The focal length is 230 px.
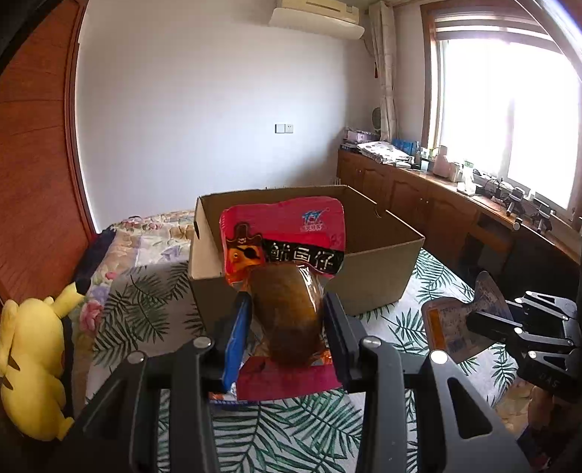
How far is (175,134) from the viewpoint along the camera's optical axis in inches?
63.29

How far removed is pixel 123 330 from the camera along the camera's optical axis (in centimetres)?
25.4

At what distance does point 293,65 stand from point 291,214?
7.081ft

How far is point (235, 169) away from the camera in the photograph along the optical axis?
1.957 metres

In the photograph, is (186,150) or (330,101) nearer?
(186,150)

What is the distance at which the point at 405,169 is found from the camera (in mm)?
1507

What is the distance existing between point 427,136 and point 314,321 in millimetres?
2059

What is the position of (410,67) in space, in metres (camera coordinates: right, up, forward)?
(1.081, 1.523, 1.438)

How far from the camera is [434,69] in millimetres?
1266

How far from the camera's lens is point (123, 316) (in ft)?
0.905

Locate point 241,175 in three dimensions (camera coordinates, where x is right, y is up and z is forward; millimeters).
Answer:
(-453, 560, 2007)

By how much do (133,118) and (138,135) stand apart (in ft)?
0.541

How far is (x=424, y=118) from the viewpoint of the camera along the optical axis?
1.524 meters

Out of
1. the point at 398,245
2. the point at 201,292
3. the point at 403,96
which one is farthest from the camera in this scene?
the point at 403,96

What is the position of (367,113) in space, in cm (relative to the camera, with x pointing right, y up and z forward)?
(82.3, 132.0, 211.1)

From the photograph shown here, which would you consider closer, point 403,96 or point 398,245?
point 398,245

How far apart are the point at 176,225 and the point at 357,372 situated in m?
1.179

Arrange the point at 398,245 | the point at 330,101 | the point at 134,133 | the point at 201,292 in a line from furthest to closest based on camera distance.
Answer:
the point at 330,101 → the point at 134,133 → the point at 398,245 → the point at 201,292

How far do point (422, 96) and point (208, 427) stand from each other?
2219 millimetres

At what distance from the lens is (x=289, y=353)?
0.099 meters

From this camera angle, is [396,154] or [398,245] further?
[396,154]

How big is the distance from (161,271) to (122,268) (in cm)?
47.6

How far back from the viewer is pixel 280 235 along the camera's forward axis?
12.7 cm
